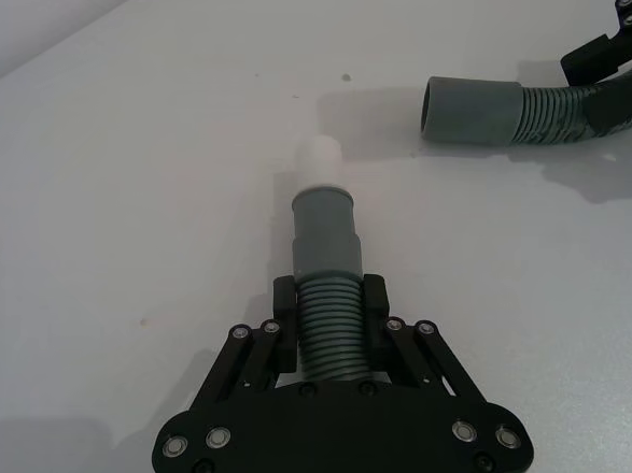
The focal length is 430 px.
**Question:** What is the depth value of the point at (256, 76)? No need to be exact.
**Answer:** Approximately 20 cm

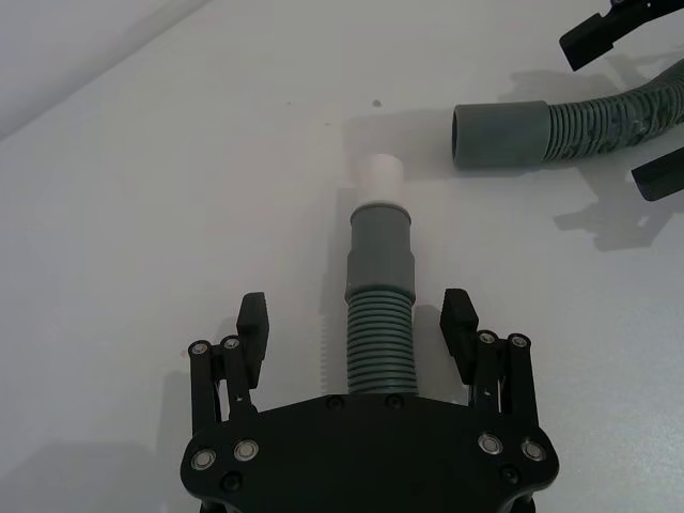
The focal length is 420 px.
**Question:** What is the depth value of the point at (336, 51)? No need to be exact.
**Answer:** Approximately 21 cm

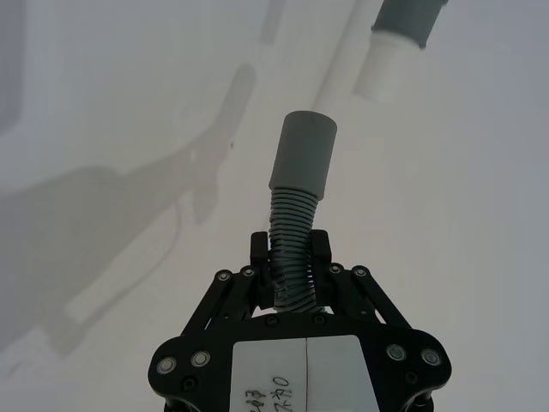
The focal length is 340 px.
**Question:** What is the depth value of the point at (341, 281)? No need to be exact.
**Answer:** Approximately 15 cm

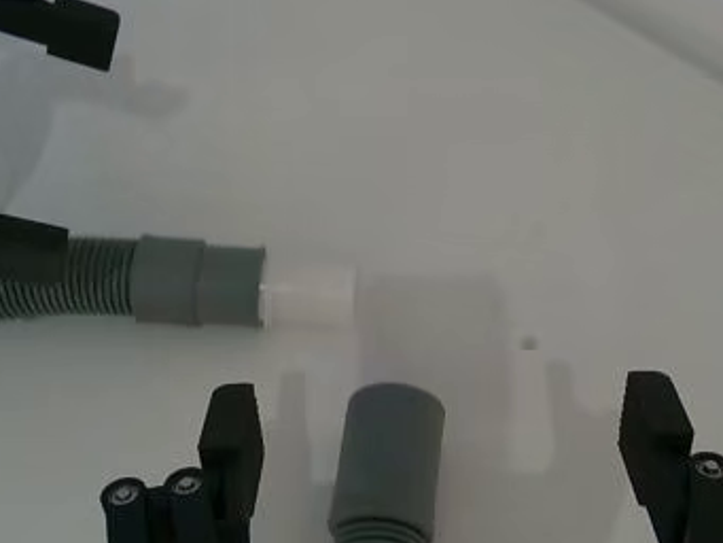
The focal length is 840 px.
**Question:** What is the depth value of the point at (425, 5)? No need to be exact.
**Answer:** Approximately 34 cm

